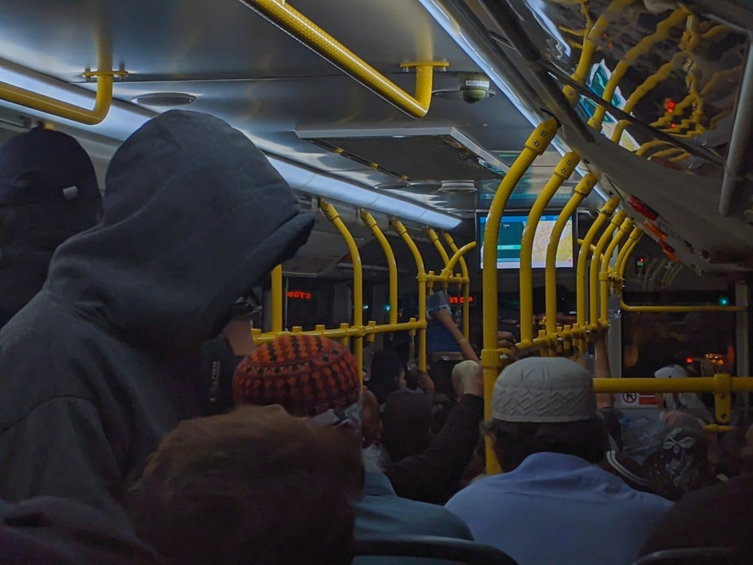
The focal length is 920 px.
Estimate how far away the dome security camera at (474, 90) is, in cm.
362.1
